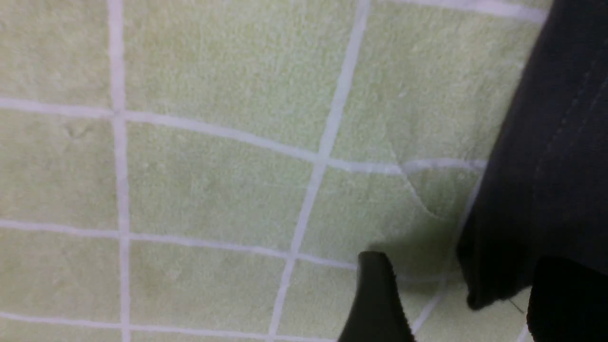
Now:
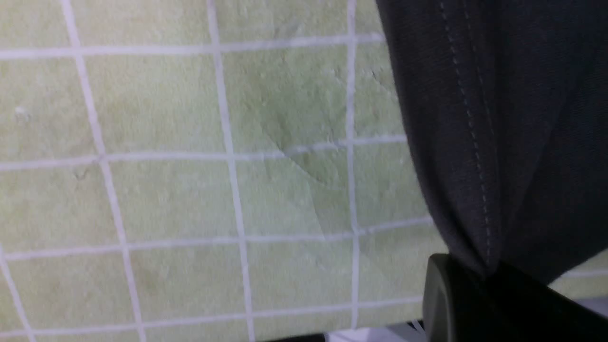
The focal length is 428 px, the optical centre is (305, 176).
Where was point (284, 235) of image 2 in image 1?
[350, 263]
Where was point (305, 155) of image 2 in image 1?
[424, 171]
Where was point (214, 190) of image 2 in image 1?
[278, 193]
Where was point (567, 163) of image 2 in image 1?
out of view
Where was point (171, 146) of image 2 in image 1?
[234, 120]
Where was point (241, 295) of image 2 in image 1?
[267, 314]
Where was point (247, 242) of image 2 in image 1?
[298, 260]
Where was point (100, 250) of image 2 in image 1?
[88, 235]
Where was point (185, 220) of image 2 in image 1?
[222, 221]
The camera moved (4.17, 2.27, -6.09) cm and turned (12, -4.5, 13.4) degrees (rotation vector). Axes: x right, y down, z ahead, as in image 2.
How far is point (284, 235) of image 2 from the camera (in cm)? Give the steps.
Same point in image 1: (350, 263)
Lens distortion: small
With the camera's turn undone = (350, 263) rotated by (-12, 4.5, -13.4) degrees = (420, 345)
Shift in x = 420 - 284 = 136 px
Pixels from centre = 420 - 305 = 115 px
Depth = (focal length * move right - pixels from centre * move ahead) / shift = (428 * 4.17 - 115 * (-6.09)) / 136 = (1784.76 - (-700.35)) / 136 = 2485.11 / 136 = 18.3 cm
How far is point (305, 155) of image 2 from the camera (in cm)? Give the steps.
Same point in image 1: (424, 171)
Lens distortion: small
With the camera's turn undone = (424, 171) rotated by (-12, 4.5, -13.4) degrees = (469, 229)
Shift in x = 469 - 305 = 164 px
Pixels from centre = 469 - 305 = 164 px
Depth = (focal length * move right - pixels from centre * move ahead) / shift = (428 * 4.17 - 164 * (-6.09)) / 164 = (1784.76 - (-998.76)) / 164 = 2783.52 / 164 = 17.0 cm
